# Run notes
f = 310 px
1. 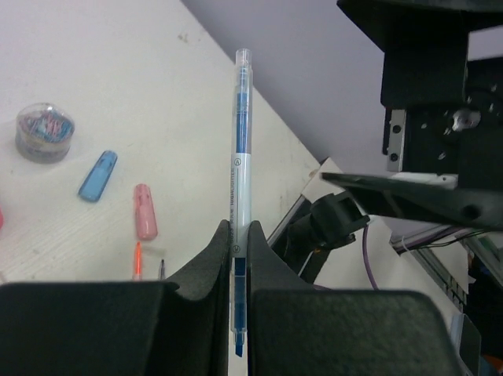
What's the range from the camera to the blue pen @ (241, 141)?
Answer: 13.4 cm
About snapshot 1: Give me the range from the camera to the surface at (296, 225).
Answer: 56.8 cm
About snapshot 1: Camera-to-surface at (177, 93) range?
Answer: 60.0 cm
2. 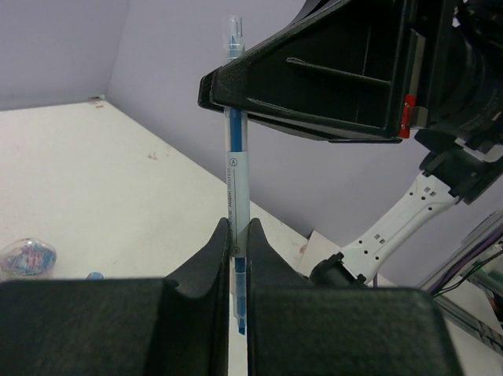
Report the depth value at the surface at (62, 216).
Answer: 49.6 cm
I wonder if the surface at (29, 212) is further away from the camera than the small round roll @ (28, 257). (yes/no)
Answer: yes
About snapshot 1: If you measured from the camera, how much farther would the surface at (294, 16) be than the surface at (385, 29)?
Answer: 50.6 cm
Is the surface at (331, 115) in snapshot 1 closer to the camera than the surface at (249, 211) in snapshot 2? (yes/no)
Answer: no
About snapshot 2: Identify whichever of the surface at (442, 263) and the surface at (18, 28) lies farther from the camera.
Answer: the surface at (442, 263)
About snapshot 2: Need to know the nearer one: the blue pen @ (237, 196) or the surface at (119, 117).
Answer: the blue pen @ (237, 196)
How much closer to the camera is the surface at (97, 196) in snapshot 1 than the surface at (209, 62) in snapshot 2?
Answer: 37.3 cm
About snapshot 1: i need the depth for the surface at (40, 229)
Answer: 35.8 cm
